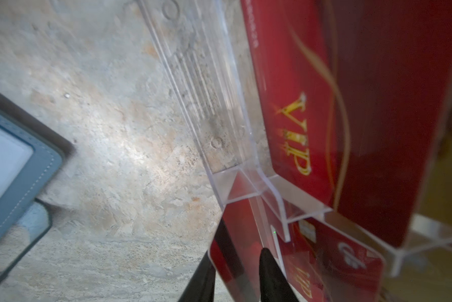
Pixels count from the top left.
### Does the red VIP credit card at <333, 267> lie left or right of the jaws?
The answer is right.

